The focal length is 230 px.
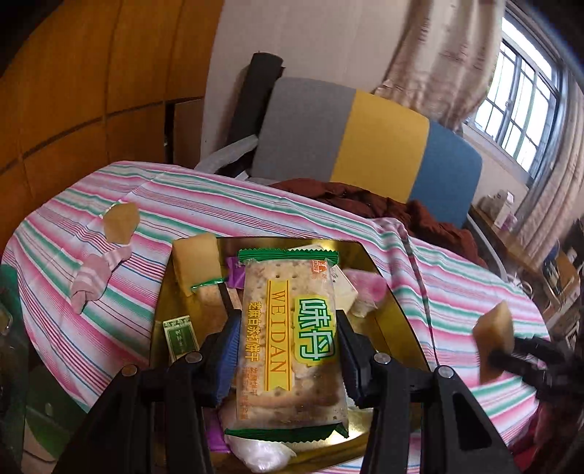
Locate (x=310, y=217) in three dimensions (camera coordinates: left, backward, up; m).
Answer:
(-0.049, -0.461, 0.078)

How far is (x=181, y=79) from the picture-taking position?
0.80 m

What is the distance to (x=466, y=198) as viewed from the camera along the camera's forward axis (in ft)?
2.76

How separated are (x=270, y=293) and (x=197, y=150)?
1.48 metres

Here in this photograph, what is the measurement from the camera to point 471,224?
831 millimetres

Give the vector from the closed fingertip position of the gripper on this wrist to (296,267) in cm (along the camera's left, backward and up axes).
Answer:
(-0.6, -0.1, 2.7)

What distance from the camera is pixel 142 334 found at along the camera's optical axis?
21.3 centimetres

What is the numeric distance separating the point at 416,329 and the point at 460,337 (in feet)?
0.42

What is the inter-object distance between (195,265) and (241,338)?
0.567ft

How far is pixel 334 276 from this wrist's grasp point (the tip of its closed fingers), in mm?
150

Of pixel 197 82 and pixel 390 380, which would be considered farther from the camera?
pixel 197 82

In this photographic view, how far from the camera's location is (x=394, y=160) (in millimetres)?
854

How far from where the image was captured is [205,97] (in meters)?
1.09

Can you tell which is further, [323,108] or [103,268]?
[323,108]

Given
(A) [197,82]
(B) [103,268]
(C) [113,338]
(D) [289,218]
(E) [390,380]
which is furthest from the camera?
(A) [197,82]

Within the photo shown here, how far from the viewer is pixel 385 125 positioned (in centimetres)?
80.2

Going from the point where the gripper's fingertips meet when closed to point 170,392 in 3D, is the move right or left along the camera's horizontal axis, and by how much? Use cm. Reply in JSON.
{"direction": "left", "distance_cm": 3.8}

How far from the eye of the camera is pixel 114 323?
0.686ft

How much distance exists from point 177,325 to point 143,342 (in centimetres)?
6.0

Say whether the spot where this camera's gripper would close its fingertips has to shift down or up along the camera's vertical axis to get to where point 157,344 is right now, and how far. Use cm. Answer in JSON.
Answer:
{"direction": "down", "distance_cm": 4.8}

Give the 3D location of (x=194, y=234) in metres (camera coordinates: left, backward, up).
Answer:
(0.158, -0.359, 0.034)

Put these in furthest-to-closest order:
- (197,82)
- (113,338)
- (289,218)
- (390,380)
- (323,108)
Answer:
(197,82), (323,108), (289,218), (113,338), (390,380)

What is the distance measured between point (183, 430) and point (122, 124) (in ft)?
3.36

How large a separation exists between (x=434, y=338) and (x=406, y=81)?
3.873 ft

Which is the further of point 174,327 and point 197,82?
point 197,82

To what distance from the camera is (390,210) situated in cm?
82.8

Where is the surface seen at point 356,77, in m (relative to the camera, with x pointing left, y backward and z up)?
(-0.365, -0.861, 0.930)
